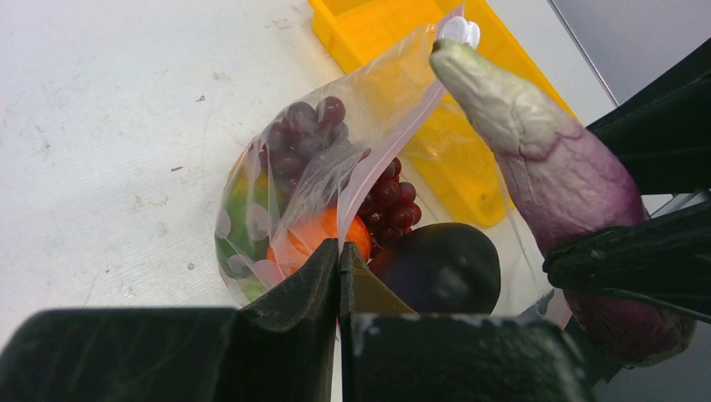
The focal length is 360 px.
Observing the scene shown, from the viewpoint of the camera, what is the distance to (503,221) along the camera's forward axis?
20.04 inches

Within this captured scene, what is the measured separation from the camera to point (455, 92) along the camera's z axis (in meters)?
0.099

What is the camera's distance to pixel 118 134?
1.286 ft

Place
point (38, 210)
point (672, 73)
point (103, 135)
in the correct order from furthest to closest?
1. point (103, 135)
2. point (38, 210)
3. point (672, 73)

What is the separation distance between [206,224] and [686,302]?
386 millimetres

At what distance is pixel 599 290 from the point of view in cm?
11.8

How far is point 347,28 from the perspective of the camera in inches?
20.42

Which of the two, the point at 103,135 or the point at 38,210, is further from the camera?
the point at 103,135

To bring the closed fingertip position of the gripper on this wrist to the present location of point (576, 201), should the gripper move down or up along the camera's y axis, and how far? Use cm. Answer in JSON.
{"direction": "up", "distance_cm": 1.8}

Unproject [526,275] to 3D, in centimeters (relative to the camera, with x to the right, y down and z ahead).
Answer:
(23.8, 9.7, 49.7)

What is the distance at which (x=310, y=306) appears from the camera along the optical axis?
81mm

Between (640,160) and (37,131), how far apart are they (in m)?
0.496

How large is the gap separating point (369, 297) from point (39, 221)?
16.01 inches

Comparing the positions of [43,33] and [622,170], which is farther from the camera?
[43,33]

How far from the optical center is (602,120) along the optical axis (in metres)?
0.133

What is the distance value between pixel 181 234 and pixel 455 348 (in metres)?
0.402

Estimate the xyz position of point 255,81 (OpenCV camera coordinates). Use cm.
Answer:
(-12.4, -15.6, 45.6)

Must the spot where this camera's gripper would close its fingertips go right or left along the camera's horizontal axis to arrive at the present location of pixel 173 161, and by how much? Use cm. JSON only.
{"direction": "left", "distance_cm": 19.5}

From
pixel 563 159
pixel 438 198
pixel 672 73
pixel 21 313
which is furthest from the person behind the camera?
pixel 438 198

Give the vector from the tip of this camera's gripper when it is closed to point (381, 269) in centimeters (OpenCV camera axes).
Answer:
(2.4, 2.5, 8.8)

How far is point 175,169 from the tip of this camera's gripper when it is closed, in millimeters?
321

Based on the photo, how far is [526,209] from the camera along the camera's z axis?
0.117 metres

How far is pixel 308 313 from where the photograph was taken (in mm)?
75

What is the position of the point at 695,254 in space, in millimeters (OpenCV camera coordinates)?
(94, 13, 99)

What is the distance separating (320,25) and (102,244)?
35.6cm

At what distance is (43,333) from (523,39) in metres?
0.738
